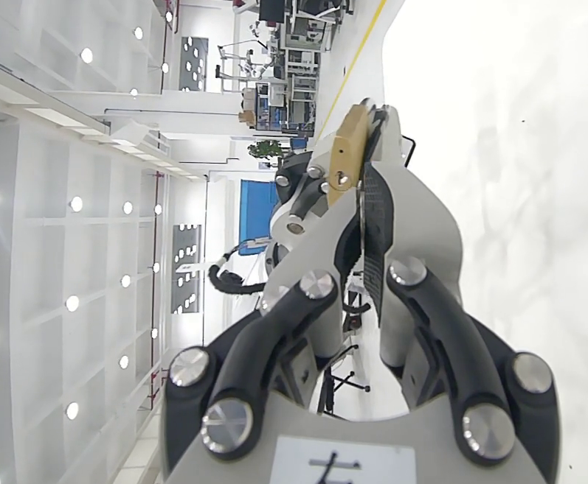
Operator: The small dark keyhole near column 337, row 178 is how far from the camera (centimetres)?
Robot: 18.4 centimetres
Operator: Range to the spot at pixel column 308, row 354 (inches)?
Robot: 4.1 inches
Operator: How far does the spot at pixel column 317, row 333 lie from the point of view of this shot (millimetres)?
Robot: 103 millimetres
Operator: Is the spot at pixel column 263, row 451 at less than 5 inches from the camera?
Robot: Yes
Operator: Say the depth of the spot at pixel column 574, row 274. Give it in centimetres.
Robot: 23.7 centimetres
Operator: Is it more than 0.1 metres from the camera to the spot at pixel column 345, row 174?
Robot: Yes
